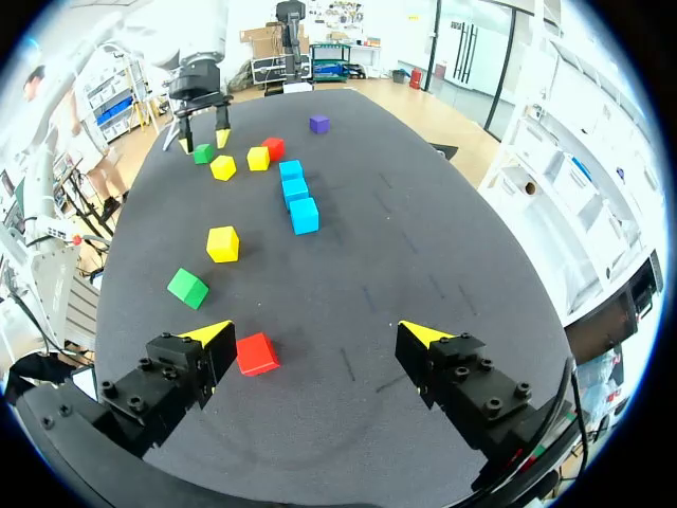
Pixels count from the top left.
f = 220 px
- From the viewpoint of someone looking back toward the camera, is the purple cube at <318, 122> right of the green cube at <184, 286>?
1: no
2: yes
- 1: no
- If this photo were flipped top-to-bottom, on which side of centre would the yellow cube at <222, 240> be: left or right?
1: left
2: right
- 1: left
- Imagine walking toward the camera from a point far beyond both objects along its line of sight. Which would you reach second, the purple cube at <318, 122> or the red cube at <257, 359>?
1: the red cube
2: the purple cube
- 1: the red cube
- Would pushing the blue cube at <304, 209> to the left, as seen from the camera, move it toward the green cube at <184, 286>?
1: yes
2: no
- 1: yes
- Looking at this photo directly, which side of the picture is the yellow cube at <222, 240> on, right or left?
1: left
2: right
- 1: left
